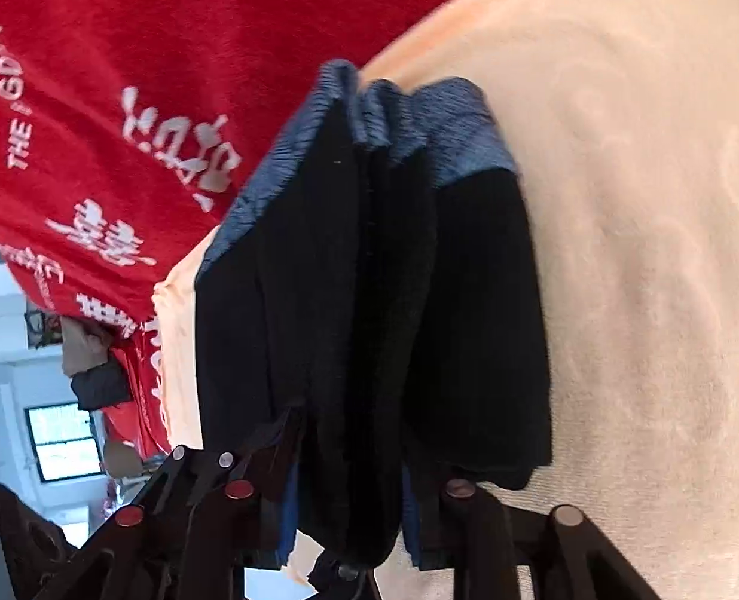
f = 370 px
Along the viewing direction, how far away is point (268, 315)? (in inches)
approx. 7.5 in
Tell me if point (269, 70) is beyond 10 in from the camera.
no
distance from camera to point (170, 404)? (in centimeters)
approx. 65.6 cm
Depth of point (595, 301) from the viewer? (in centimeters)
approx. 11.5 cm
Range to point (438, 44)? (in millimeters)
approx. 167 mm
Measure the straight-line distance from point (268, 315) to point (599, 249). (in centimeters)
approx. 16.1 cm
